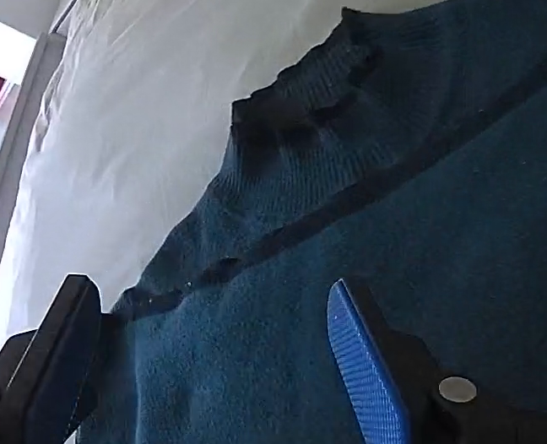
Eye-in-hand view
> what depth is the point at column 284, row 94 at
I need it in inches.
11.4in
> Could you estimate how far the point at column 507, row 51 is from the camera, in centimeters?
18.9cm
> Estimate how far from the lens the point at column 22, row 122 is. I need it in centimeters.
160.6cm
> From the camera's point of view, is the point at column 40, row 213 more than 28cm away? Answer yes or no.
yes
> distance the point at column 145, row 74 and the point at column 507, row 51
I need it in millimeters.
420mm
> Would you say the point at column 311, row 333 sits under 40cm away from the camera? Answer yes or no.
yes
